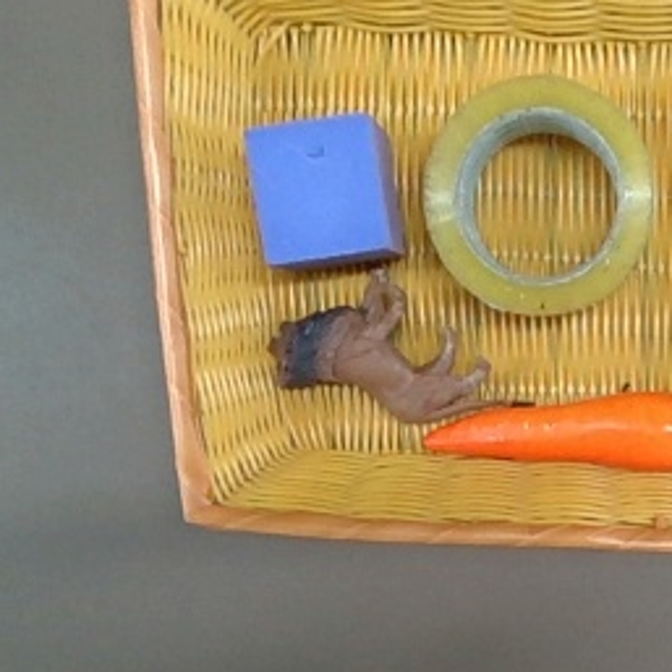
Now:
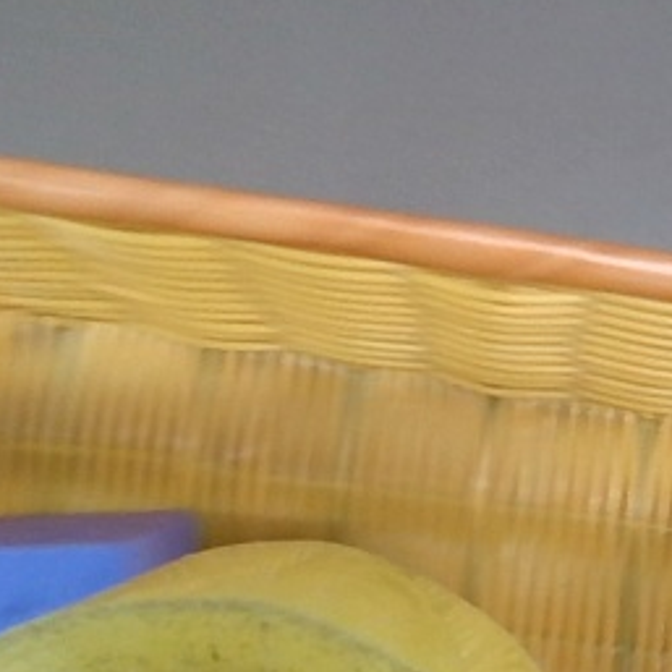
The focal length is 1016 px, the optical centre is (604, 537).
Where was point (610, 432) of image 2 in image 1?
[621, 59]
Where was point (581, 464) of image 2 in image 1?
[607, 80]
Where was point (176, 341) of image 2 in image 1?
[370, 32]
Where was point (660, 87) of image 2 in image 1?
out of view
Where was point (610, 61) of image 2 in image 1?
out of view
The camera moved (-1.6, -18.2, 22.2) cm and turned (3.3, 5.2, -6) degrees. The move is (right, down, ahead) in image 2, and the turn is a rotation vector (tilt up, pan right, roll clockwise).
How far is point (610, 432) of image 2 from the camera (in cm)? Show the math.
Match in image 1: (621, 59)
Lens distortion: small
Corrected for the turn = (621, 59) rotated by (-3.3, -5.2, 6) degrees = (575, 128)
Shift in y = 128 - 432 = -304 px
Pixels from centre = 128 - 537 = -409 px
Depth = (focal length * move down - pixels from centre * move ahead) / shift = (1016 * (-18.2) - (-409) * 22.2) / (-304) = (-18491.2 - (-9079.8)) / (-304) = -9411.4 / (-304) = 31.0 cm
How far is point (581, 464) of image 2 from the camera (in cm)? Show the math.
Match in image 1: (607, 80)
Lens distortion: small
Corrected for the turn = (607, 80) rotated by (-3.3, -5.2, 6) degrees = (560, 146)
Shift in y = 146 - 464 = -318 px
Pixels from centre = 146 - 537 = -391 px
Depth = (focal length * move down - pixels from centre * move ahead) / shift = (1016 * (-18.2) - (-391) * 22.2) / (-318) = (-18491.2 - (-8680.2)) / (-318) = -9811 / (-318) = 30.9 cm
